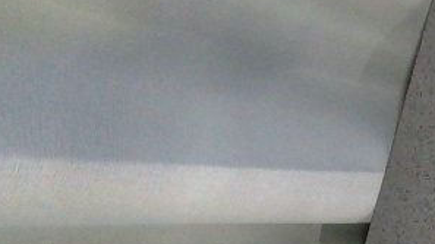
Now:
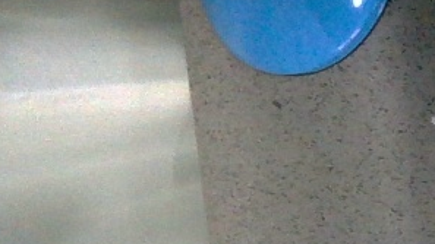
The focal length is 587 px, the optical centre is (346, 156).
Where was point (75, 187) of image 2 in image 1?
[312, 24]
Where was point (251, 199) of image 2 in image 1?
out of view
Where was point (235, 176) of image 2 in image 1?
out of view
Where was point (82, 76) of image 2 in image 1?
out of view
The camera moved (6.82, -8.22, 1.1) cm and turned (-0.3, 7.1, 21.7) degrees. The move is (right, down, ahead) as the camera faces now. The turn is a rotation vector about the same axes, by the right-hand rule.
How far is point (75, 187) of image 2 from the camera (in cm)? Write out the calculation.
Same point in image 1: (312, 24)
Lens distortion: small
Corrected for the turn = (312, 24) rotated by (0.3, -7.1, -21.7) degrees = (191, 54)
Parallax in y = 54 - 187 = -133 px
Pixels from centre = 54 - 156 = -102 px
Depth = (focal length * move down - pixels from centre * move ahead) / parallax = (587 * (-8.22) - (-102) * 1.1) / (-133) = (-4825.14 - (-112.2)) / (-133) = -4712.94 / (-133) = 35.4 cm
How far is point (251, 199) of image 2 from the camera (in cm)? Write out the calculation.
Same point in image 1: out of view, so can't triangulate
Depth by eye ≈ 36.6 cm
